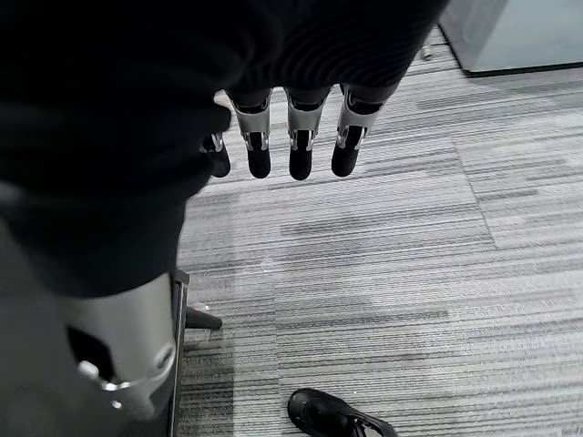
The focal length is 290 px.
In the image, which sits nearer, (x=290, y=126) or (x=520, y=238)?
(x=290, y=126)

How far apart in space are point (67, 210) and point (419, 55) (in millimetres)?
988

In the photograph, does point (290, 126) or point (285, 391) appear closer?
point (290, 126)

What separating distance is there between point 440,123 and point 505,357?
516 mm

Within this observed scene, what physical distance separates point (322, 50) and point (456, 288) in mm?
595

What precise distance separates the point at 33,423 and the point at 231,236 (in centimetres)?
51.7

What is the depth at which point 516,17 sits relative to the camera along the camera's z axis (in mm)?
596

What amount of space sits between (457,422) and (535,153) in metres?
0.574

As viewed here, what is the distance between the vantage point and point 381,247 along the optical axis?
59.7cm

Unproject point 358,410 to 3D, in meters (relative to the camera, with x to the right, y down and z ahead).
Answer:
(0.140, 0.307, 0.496)

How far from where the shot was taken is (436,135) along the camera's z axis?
68.3 centimetres

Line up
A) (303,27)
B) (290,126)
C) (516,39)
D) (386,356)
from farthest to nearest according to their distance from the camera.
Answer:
(516,39) → (386,356) → (290,126) → (303,27)

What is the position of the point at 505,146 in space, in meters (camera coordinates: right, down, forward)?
(0.509, -0.190, 0.644)

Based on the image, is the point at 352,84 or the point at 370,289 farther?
the point at 370,289

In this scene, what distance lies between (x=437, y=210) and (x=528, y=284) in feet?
0.668

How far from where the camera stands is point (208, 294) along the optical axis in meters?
0.616

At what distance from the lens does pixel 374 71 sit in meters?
0.076

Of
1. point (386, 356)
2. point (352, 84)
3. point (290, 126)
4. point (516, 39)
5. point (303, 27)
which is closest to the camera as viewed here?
point (303, 27)

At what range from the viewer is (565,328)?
19.32 inches

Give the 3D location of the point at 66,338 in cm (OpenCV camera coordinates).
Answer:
(-12.7, 6.4, 17.4)

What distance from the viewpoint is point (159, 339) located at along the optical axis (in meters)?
0.071

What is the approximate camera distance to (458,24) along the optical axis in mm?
741

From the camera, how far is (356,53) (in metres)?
0.069
